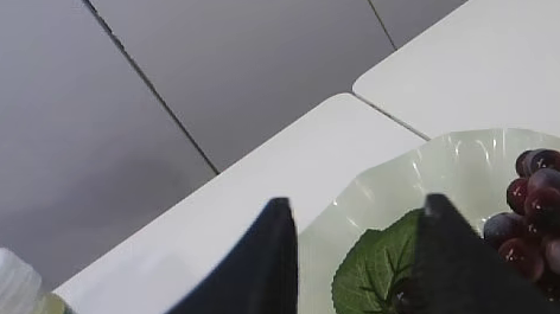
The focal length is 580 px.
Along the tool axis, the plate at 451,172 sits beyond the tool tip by 24.8 centimeters.
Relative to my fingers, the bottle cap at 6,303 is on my left.
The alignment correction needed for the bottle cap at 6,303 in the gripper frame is 11.7 centimeters left and 7.6 centimeters down.
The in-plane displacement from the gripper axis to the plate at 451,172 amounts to 7.4 centimeters right and 15.0 centimeters down.
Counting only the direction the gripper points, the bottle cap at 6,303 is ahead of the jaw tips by 5.6 centimeters.
